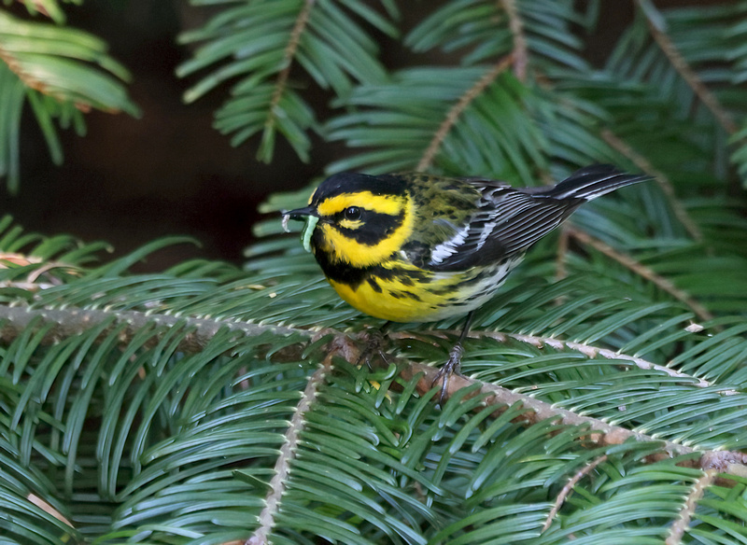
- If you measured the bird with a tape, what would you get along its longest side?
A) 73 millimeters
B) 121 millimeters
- B
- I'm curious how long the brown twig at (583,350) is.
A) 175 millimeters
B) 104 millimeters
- B
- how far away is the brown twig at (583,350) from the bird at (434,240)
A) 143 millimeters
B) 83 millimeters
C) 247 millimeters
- B
